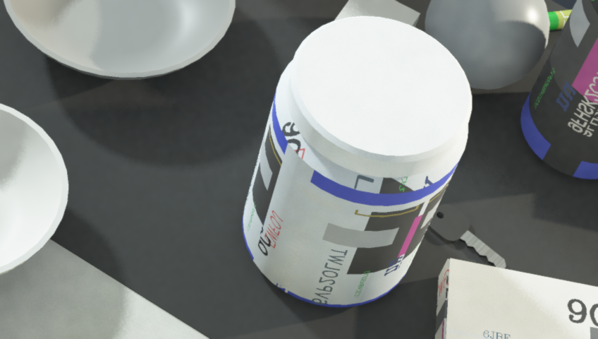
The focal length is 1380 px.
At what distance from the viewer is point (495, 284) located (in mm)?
666

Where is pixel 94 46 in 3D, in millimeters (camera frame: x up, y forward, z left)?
(64, 724, 107)

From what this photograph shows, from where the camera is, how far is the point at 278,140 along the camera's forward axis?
595 mm

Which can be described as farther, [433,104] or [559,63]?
[559,63]

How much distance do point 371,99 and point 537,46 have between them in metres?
0.173

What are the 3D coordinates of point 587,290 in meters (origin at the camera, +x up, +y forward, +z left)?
(-0.059, 0.674, -0.141)

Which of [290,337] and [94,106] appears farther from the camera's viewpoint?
[94,106]

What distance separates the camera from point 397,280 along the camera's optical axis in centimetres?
66.2

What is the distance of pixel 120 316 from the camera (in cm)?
64.0

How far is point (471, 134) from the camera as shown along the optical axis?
2.433ft

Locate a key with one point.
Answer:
(459, 231)

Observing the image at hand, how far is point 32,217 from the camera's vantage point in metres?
0.649

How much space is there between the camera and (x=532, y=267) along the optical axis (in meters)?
0.698

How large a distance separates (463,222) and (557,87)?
0.083 m

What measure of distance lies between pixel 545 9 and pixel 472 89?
62 millimetres

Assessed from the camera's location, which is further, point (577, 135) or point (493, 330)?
point (577, 135)

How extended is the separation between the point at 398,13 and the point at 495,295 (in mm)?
165

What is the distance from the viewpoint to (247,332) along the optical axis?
64.6 cm
